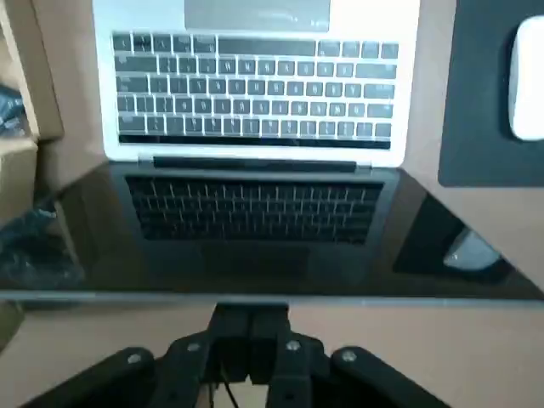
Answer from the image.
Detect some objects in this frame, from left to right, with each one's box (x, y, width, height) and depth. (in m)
cardboard box: [0, 0, 64, 139], 0.287 m
silver laptop: [93, 0, 326, 167], 0.320 m
black mouse pad: [439, 0, 105, 187], 0.342 m

